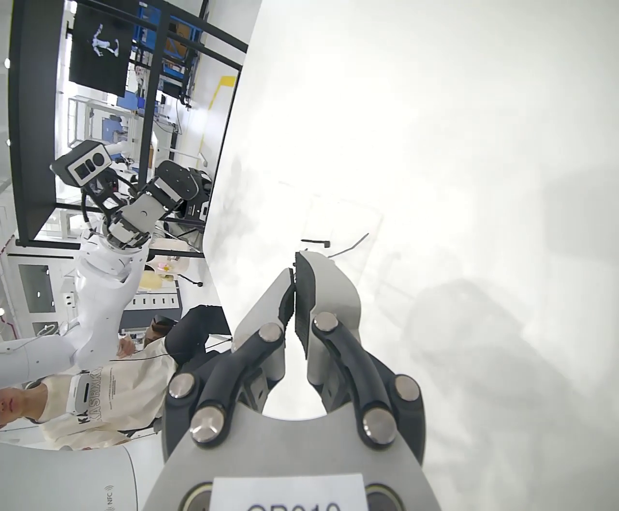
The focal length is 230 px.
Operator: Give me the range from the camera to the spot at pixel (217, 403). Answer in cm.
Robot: Depth: 6.3 cm.
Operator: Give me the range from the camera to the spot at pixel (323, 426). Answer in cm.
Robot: Approximately 6.1 cm.
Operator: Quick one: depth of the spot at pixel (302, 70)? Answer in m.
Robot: Maybe 0.269 m.
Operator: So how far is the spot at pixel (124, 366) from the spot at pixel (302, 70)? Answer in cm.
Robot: Roughly 129.3 cm in a straight line.
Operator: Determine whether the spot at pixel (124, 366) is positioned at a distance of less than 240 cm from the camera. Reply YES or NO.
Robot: YES.
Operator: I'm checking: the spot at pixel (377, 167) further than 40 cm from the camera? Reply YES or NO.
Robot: NO.
